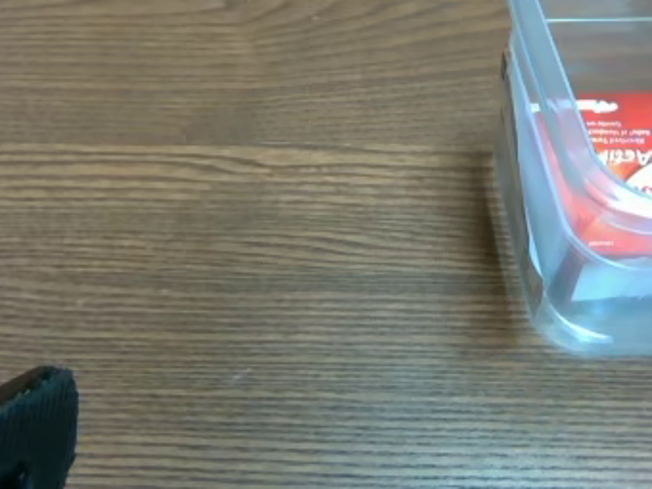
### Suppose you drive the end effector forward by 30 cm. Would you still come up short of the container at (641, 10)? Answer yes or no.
no

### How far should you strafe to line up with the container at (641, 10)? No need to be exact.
right 11 cm

